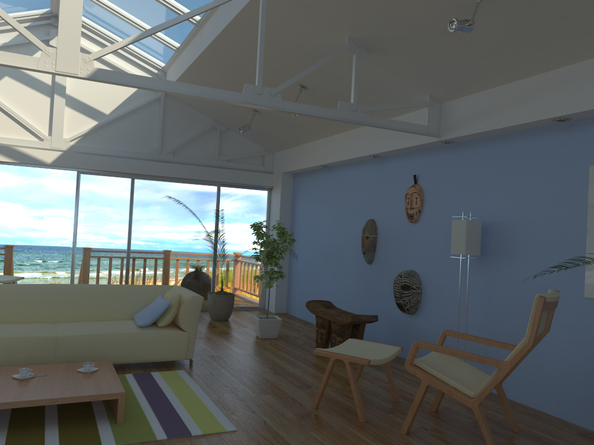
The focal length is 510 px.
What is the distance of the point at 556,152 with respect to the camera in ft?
12.9

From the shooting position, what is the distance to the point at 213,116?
25.7 feet

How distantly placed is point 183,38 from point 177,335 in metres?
3.78

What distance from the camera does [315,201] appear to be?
7415 mm

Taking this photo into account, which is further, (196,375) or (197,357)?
(197,357)

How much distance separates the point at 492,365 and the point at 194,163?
5.77 meters

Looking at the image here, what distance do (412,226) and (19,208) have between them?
10.8 meters

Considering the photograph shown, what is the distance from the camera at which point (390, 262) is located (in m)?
5.73

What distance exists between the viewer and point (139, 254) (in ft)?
24.6

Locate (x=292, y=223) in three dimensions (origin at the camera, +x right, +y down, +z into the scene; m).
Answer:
(-0.08, 0.02, 8.09)

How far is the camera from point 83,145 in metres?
7.18

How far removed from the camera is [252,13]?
4.63m

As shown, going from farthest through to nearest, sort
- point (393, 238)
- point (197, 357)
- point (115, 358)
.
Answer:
point (393, 238) → point (197, 357) → point (115, 358)

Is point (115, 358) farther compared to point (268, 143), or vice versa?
point (268, 143)

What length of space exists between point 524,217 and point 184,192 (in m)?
5.07

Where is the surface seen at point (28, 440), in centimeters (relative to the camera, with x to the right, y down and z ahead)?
(-152, 123, 290)

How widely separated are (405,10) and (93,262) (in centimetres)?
544

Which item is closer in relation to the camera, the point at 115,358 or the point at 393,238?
the point at 115,358

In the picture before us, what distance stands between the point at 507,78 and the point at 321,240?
144 inches

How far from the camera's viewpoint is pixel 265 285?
6030 millimetres

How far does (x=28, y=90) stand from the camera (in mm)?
6875

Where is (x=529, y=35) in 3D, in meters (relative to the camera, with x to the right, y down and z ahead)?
(1.59, -1.28, 3.52)

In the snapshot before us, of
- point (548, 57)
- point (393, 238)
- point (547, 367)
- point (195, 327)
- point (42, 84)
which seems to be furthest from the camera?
point (42, 84)
